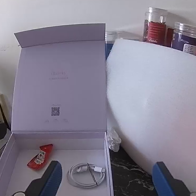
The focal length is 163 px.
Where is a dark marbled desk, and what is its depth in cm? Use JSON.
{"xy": [134, 191], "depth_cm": 29.6}
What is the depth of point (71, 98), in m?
0.34
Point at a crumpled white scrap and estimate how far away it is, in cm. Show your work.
Pixel: (114, 139)
Edge pixels: (112, 127), (115, 152)
Apparent size = √((115 − 112)² + (152 − 127)²) = 25 px
Physical size ≈ 5.8 cm
Depth = focal length × physical size / apparent size = 163 × 5.8 / 25 = 37.8 cm
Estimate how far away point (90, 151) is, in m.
0.37
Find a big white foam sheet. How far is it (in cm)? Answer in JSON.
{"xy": [181, 117], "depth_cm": 24.0}
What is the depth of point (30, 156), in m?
0.35
